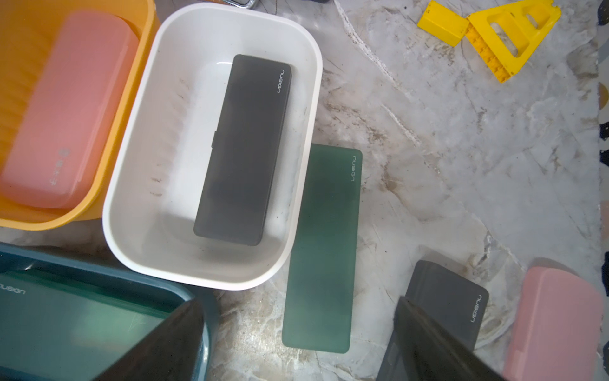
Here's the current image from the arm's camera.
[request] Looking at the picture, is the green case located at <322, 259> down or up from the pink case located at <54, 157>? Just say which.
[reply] Down.
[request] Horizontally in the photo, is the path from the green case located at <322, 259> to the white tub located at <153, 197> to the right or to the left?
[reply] Left.
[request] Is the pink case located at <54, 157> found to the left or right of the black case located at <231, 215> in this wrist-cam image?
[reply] Left.
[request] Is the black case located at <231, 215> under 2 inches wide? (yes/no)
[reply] No.
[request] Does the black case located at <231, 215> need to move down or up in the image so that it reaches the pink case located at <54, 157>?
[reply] Up.
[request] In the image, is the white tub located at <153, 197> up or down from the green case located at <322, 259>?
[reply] Up.
